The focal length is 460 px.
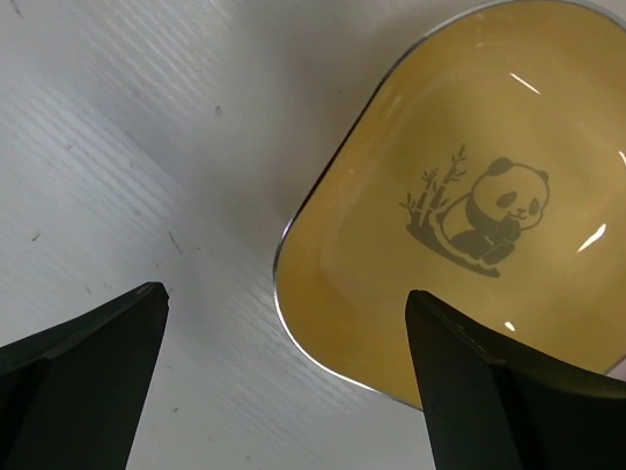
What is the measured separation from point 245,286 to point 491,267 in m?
0.10

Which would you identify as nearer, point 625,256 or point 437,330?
point 437,330

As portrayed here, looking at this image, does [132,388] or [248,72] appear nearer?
[132,388]

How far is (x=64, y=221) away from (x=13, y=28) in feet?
0.23

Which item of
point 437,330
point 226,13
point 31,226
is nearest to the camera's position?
point 437,330

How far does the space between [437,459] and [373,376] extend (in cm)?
6.8

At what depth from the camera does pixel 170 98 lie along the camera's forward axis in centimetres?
15.9

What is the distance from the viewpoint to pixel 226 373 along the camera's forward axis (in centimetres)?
21.6

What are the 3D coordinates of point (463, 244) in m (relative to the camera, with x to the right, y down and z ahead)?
(0.062, 0.004, 0.189)

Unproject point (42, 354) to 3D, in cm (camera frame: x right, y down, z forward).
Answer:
(-5.2, 2.3, 8.5)

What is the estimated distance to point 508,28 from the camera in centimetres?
14.1

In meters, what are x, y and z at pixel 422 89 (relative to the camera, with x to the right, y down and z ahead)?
(0.038, -0.051, 0.160)

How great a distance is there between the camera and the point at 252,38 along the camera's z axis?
0.15m

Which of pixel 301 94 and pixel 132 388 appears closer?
pixel 132 388

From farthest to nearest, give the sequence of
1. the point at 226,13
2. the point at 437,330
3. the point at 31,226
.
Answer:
the point at 31,226
the point at 226,13
the point at 437,330

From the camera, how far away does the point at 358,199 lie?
17.7 cm

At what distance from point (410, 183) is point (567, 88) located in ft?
0.20

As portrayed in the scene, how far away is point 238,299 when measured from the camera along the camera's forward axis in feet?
0.65

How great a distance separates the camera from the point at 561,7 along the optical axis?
125 mm

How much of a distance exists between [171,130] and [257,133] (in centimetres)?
3.1

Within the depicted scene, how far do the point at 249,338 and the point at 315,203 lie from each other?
0.08 m

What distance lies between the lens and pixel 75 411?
0.300 feet

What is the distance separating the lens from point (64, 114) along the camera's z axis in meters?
0.16
